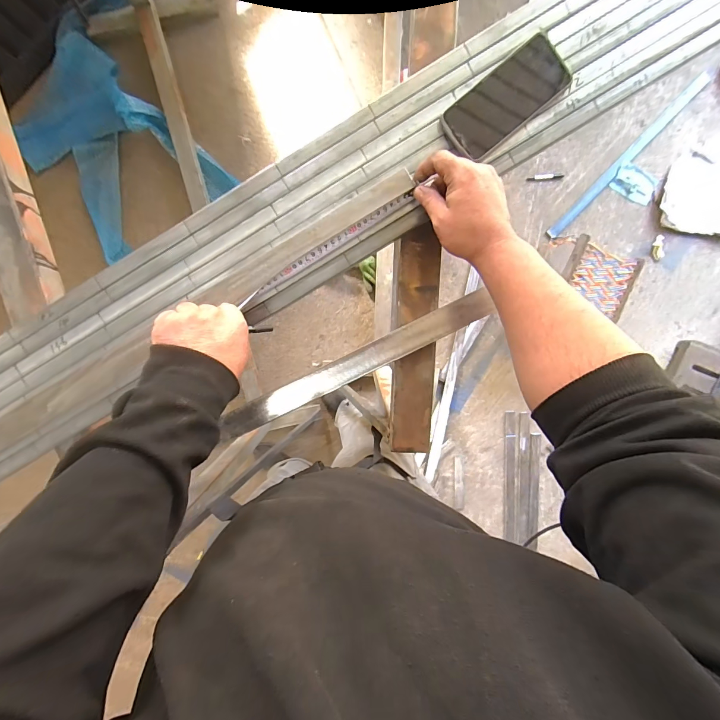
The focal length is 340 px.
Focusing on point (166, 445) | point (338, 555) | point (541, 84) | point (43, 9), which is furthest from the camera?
point (43, 9)

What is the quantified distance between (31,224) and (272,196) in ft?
1.130

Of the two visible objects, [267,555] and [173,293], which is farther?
[173,293]

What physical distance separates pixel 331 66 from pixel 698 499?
149.5 cm

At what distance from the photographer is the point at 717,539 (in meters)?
0.189

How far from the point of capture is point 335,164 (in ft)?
1.456

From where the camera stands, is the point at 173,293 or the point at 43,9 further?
the point at 43,9

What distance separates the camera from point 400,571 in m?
0.228

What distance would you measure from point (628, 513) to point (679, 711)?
0.120 meters

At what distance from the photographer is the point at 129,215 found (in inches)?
47.44

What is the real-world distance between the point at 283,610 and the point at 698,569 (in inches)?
9.75

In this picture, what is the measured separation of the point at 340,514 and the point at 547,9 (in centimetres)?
63.6

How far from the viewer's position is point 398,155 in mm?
442

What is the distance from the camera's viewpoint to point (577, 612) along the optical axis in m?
0.186

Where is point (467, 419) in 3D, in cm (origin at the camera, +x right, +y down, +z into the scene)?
(42.2, 23.4, 134.1)

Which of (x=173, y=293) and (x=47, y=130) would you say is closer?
(x=173, y=293)

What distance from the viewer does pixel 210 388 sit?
35.2 cm

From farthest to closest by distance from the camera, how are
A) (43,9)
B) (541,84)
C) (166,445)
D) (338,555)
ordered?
1. (43,9)
2. (541,84)
3. (166,445)
4. (338,555)

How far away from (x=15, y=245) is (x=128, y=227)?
2.866 feet

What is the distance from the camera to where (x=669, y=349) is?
1.321 meters

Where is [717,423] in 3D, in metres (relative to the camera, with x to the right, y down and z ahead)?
(0.261, 0.047, 0.249)

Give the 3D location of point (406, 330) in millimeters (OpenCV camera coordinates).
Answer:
(65, -42, 485)

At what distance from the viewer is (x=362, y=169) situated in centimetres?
44.3
